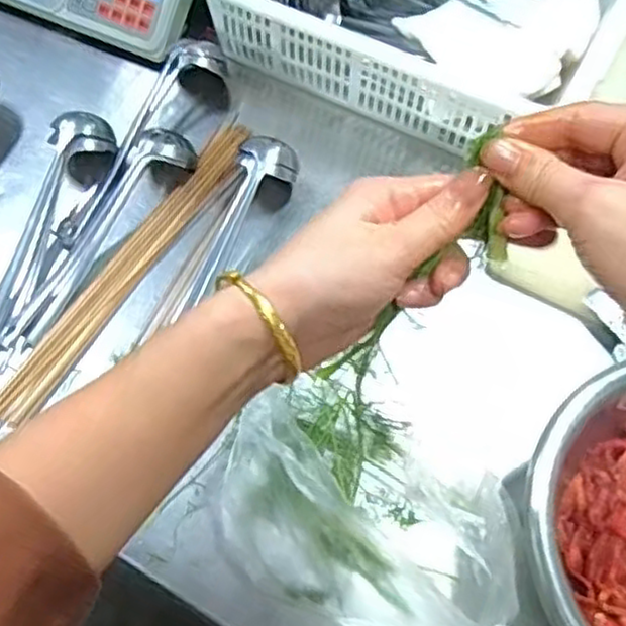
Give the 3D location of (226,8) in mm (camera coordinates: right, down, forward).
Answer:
(-95, -326, 759)

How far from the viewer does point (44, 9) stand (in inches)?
31.89

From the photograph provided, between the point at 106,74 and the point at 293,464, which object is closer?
the point at 293,464

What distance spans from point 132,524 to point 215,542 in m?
0.28

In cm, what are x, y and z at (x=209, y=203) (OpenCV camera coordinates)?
(-10.8, -11.2, 72.5)

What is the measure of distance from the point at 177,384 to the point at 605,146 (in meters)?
0.20

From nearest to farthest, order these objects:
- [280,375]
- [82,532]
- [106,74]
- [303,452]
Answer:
[82,532] → [280,375] → [303,452] → [106,74]

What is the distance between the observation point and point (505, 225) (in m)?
0.33

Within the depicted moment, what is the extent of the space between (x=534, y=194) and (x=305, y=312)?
0.353 feet

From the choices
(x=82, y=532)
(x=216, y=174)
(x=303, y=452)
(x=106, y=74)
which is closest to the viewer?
(x=82, y=532)

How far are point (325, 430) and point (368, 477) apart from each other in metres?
0.05

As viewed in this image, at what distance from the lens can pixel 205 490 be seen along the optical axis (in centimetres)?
58.6

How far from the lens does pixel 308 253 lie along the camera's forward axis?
304mm

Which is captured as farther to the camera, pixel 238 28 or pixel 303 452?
pixel 238 28

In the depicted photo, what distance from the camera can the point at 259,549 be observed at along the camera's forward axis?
1.840 feet

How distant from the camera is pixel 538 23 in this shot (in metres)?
0.79

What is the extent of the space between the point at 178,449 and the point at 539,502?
1.018 ft

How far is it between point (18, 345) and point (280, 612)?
326 millimetres

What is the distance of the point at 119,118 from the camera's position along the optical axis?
2.653 feet

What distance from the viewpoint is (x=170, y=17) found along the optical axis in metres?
0.78

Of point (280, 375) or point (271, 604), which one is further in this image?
point (271, 604)

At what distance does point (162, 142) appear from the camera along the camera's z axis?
70.4cm

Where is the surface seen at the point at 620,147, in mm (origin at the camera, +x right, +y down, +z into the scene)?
(120, -66, 301)
